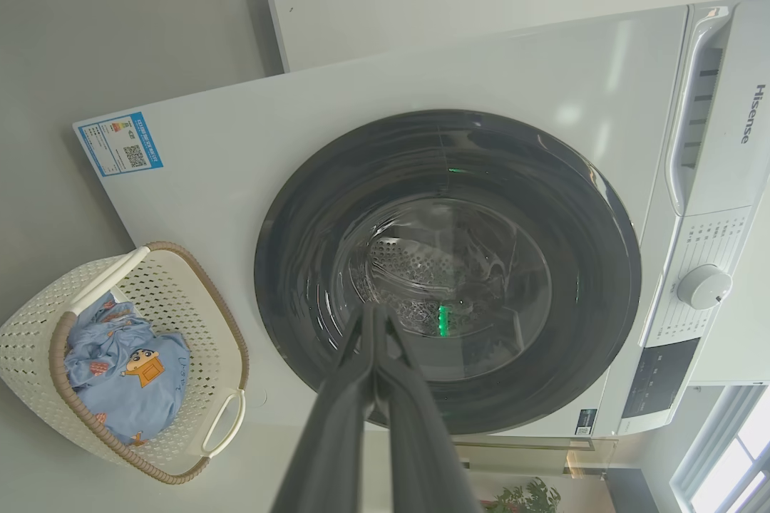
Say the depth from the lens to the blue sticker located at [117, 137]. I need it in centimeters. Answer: 43.6 centimeters
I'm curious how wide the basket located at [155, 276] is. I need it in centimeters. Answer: 30.7 centimeters
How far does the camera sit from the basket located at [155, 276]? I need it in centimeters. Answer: 49.1 centimeters
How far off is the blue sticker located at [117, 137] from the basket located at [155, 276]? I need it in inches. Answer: 7.4 inches
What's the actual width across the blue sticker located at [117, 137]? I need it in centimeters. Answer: 6.7 centimeters
